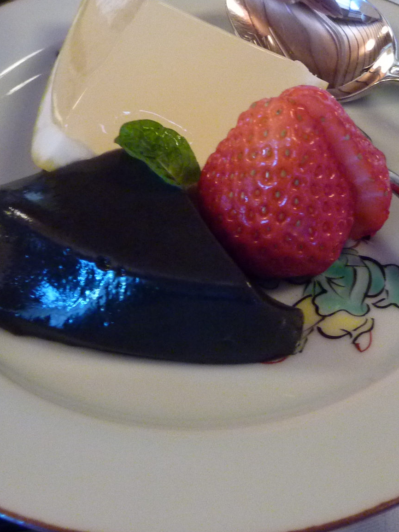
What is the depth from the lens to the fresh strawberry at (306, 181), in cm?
15.9
